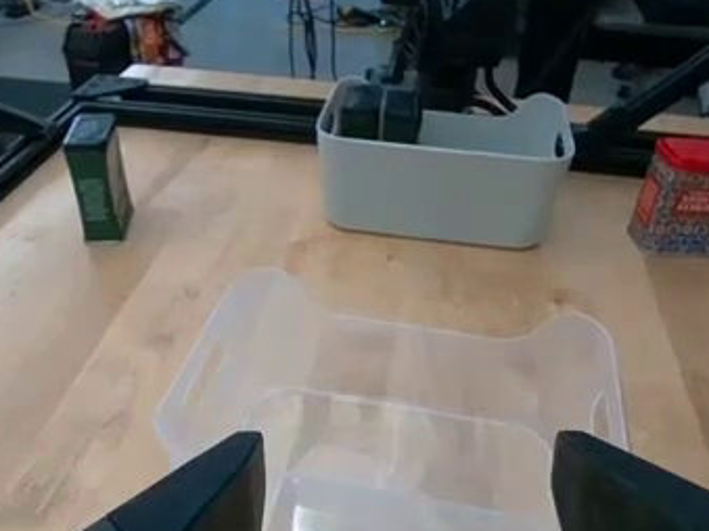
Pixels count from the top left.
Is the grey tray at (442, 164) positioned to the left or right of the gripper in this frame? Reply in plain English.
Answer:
Relative to the gripper, the grey tray at (442, 164) is on the right.
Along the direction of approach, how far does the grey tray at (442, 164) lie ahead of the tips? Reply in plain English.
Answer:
To be level with the grey tray at (442, 164), the gripper must still advance 41.7 cm.
